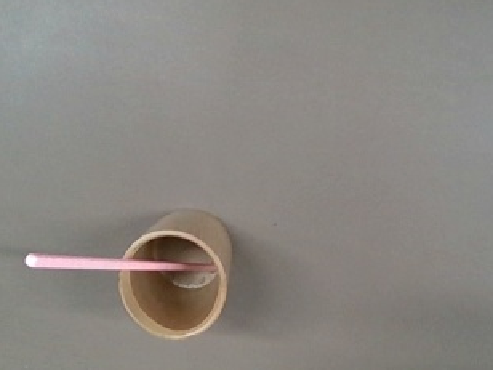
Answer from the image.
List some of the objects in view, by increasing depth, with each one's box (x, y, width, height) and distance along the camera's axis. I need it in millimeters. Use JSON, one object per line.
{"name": "pink stick", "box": [24, 253, 192, 19], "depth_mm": 371}
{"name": "wooden cup", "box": [118, 210, 114, 130], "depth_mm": 505}

